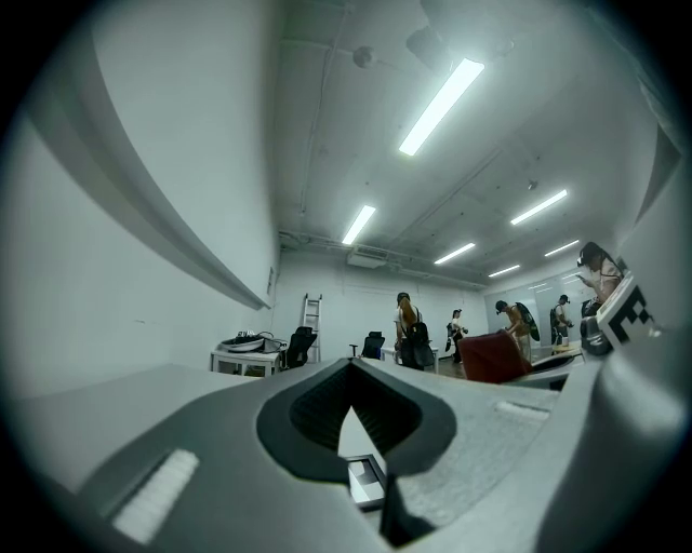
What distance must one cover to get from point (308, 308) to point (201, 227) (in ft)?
10.27

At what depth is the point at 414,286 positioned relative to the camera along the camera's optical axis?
4.90 metres

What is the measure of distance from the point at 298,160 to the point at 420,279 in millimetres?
4685

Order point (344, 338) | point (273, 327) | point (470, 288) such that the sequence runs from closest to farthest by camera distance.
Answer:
point (273, 327)
point (344, 338)
point (470, 288)

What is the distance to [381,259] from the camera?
4.05 meters

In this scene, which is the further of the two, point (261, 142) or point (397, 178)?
point (397, 178)

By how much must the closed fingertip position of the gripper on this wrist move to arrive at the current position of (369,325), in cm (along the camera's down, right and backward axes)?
(119.9, 54.3, -390.8)

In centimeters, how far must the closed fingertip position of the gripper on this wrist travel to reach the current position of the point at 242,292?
227.7

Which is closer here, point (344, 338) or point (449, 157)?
point (449, 157)

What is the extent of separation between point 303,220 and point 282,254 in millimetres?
1072

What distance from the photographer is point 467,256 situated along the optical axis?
16.092 feet

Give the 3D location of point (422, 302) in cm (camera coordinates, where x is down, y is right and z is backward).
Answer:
(83.1, 233.4, -480.1)

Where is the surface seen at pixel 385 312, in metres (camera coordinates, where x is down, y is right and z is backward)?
(0.983, 1.025, -4.285)

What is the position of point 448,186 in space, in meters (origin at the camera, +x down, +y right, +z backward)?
(-1.556, 1.729, -2.334)

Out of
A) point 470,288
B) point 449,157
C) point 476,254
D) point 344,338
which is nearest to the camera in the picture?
point 449,157

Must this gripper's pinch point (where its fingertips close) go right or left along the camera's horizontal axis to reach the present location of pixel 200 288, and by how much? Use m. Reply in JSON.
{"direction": "left", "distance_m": 1.101}

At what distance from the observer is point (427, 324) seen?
4.62 metres

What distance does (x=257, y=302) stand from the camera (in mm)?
2627

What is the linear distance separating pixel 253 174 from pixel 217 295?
1204mm

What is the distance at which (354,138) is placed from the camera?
1.72 metres

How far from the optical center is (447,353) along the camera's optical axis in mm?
4516

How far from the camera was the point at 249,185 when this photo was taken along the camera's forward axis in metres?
1.28

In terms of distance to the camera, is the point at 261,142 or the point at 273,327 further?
the point at 273,327

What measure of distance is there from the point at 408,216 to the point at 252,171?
291.6cm

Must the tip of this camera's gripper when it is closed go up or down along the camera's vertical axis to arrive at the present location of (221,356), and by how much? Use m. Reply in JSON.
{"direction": "down", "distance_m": 0.655}

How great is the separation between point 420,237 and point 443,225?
708 millimetres

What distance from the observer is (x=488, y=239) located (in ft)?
12.69
